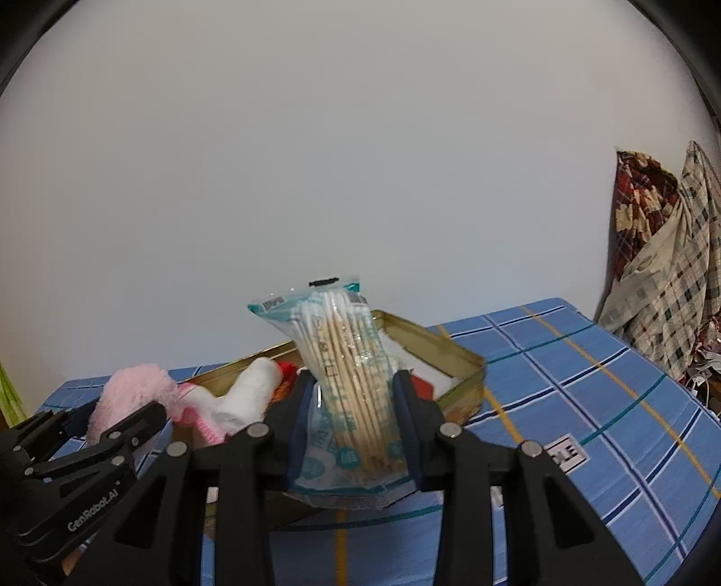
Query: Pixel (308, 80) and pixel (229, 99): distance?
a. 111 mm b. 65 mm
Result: a.
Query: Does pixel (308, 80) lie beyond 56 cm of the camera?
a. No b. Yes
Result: a.
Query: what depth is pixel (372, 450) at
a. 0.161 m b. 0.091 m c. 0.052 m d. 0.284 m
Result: b.
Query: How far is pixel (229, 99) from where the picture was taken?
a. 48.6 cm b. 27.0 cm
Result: b.
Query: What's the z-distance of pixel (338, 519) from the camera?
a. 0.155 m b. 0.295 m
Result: a.
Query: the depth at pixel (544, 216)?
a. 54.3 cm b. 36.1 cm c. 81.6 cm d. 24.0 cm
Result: b.
